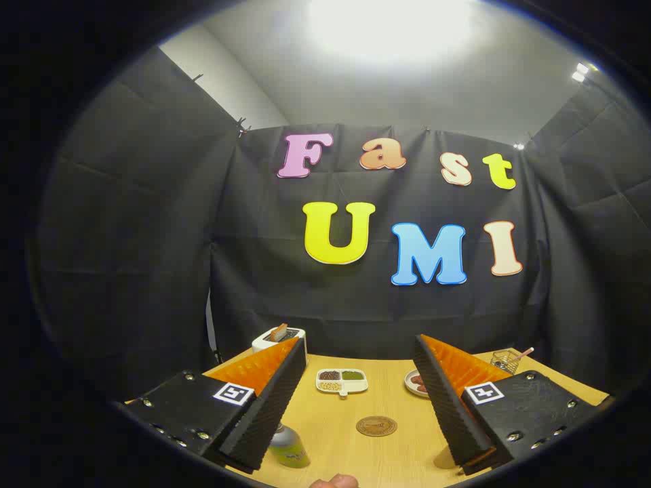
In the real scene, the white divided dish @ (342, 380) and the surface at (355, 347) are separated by 28 centimeters, point to point.
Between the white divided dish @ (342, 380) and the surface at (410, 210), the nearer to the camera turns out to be the white divided dish @ (342, 380).
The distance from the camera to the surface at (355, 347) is 81 centimeters.
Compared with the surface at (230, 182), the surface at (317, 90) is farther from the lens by 41 centimeters.
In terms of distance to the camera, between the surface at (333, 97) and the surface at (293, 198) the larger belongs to the surface at (333, 97).
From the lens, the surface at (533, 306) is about 66 centimeters away.
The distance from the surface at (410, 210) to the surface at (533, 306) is 82 centimeters.
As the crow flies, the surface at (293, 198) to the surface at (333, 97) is 127 centimeters.
